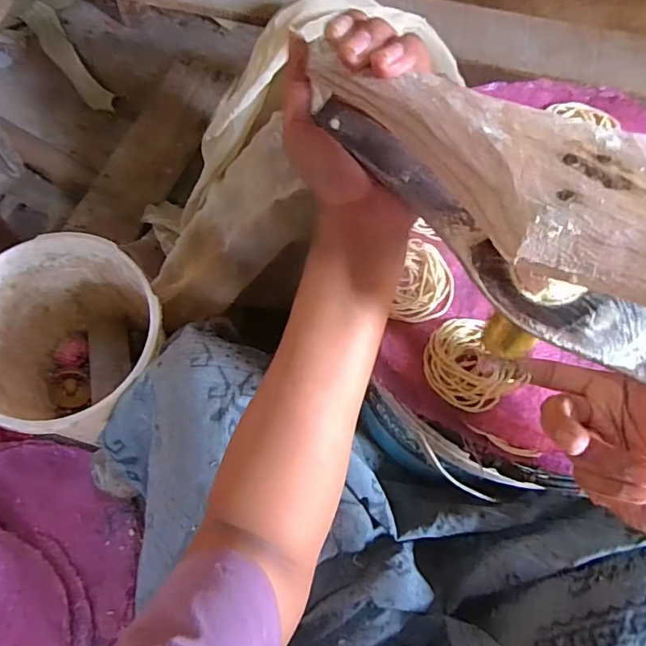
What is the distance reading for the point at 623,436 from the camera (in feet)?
1.03

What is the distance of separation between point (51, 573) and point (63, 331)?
344 mm

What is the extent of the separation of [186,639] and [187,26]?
124.9 cm

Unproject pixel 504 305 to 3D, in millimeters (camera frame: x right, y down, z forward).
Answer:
(89, -8, 262)

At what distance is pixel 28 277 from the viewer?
640 millimetres

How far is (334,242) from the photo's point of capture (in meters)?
0.32

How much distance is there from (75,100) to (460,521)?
1049 millimetres

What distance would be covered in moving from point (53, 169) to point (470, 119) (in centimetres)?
95.5

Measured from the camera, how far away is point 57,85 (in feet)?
3.46

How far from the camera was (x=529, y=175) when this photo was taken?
0.698 ft

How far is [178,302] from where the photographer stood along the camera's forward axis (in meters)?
0.71

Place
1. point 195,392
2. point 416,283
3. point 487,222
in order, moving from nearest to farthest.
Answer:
point 487,222, point 416,283, point 195,392

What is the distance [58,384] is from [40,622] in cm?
32.8

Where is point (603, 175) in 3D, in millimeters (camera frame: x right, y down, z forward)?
(105, -54, 206)

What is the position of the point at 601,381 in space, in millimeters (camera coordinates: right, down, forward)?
(169, 37, 325)

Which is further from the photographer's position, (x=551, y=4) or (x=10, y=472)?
(x=551, y=4)

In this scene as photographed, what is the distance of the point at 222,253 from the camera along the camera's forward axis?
2.172 feet

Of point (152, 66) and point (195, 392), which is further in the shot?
point (152, 66)

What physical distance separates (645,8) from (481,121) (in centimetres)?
106.8

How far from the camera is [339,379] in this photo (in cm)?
31.8

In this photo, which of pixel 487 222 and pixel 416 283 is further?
pixel 416 283

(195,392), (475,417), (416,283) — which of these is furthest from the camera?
(195,392)

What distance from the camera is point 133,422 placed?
53.1 centimetres
